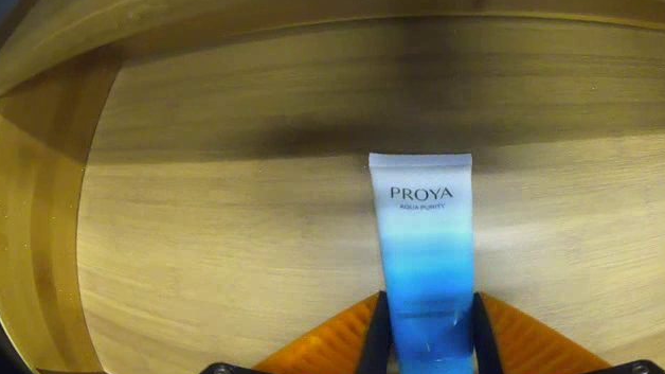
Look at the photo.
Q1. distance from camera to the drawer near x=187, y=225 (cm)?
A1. 18.7cm.

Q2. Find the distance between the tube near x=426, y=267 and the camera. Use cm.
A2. 12.8cm.

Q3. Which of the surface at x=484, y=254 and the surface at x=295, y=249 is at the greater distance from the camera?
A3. The surface at x=295, y=249.

